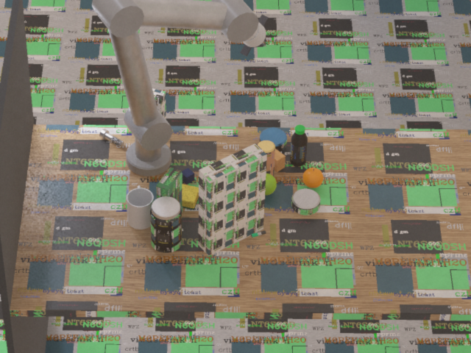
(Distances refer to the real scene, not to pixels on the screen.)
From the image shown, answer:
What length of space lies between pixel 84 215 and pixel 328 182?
29.36 inches

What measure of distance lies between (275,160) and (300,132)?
0.120 m

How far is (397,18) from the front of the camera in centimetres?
671.5

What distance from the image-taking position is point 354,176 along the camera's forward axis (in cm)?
480.2

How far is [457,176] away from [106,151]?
3.540 feet

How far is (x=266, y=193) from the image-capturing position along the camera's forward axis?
470.5 cm

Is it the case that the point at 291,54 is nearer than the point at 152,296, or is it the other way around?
the point at 152,296

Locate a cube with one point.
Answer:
(188, 176)

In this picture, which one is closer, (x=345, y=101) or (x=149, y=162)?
(x=149, y=162)

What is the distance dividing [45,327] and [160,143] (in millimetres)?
1014

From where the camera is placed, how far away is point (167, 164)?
15.711 ft

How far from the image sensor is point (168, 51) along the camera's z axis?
6.527 metres

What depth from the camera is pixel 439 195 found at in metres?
4.753

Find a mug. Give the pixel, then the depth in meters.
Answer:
(139,207), 4.562 meters

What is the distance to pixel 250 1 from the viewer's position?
677.3cm

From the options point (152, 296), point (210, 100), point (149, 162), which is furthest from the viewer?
point (210, 100)

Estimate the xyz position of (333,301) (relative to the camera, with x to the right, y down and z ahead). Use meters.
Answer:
(0.277, 0.352, 4.443)

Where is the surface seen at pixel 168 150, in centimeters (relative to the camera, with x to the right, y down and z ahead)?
(-20.4, -8.0, 481.7)

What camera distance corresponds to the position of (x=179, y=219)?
449.1 centimetres
